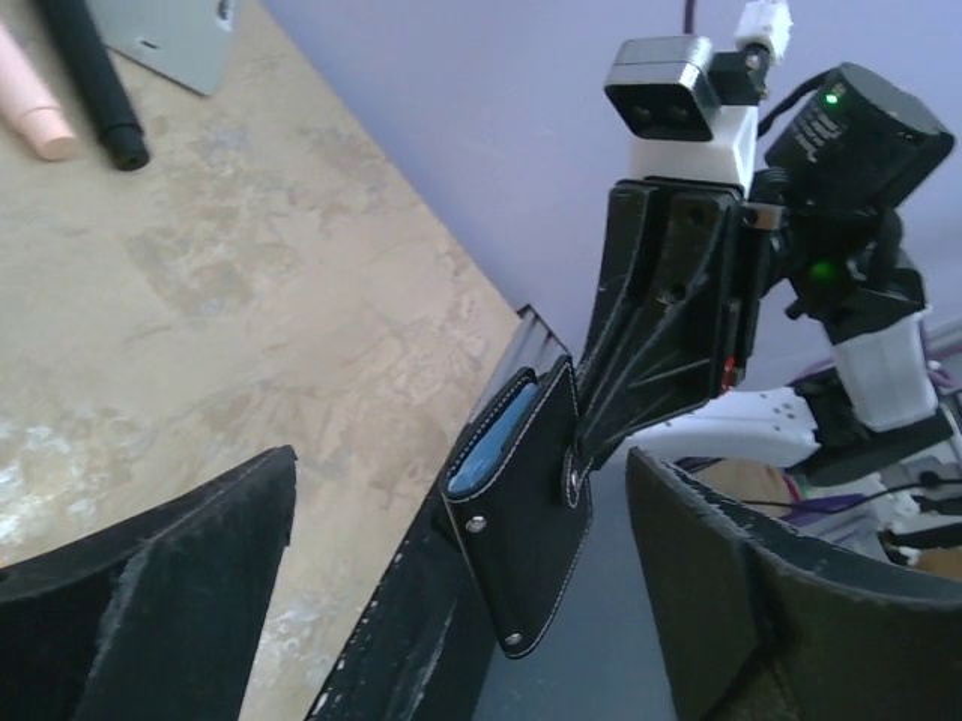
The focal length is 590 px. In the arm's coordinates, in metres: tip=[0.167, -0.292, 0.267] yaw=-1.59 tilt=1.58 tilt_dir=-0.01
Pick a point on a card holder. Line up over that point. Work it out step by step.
Card holder: at (516, 496)
Going straight down, the gripper lands at: (102, 667)
Error right in the picture ≈ 0.047 m
Error up in the picture ≈ 0.018 m
Picture right, in the arm's axes = (cos(yaw), sin(yaw)) = (cos(-1.59), sin(-1.59)) = (-0.019, -1.000)
Picture up, in the arm's axes = (-sin(yaw), cos(yaw)) = (1.000, -0.019)
Move = error right * picture right + error up * picture up = 0.047 * (-0.019, -1.000) + 0.018 * (1.000, -0.019) = (0.017, -0.047) m
Target = tip + move = (0.167, -0.292) + (0.017, -0.047) = (0.184, -0.339) m
Distance to move = sqrt(0.017^2 + (-0.047)^2) = 0.050 m
Lined up before the move (within 0.02 m)? 0.050 >= 0.02, so no
